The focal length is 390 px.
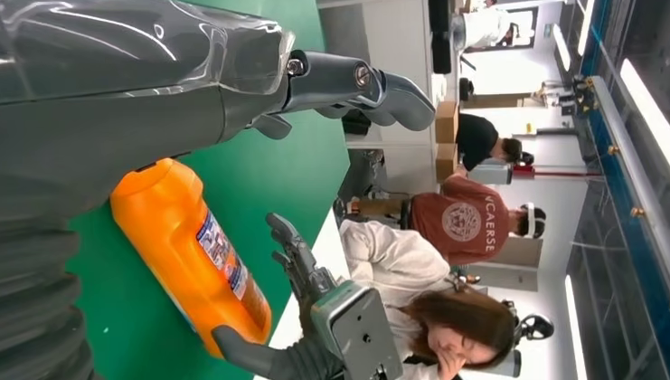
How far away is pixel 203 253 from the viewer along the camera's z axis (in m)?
0.34

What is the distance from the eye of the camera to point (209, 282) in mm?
347

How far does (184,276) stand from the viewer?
0.34 m

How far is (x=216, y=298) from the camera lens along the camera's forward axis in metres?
0.36
